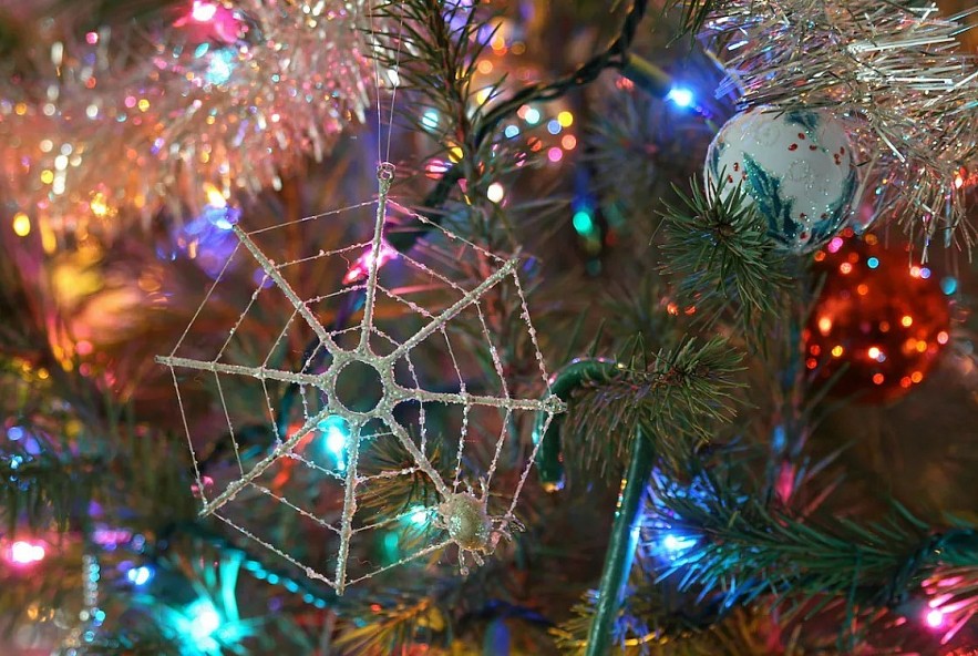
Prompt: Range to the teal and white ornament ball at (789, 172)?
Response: Roughly 40.5 centimetres.

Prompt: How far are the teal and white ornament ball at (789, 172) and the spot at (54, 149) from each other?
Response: Roughly 38.0 centimetres.

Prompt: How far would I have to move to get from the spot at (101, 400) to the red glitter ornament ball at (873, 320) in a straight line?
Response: Roughly 33.7 centimetres.

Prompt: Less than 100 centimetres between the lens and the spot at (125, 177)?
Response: Yes.

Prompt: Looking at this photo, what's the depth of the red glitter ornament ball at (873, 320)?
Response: Roughly 51.8 centimetres.

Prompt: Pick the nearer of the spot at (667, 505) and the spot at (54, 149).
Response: The spot at (667, 505).

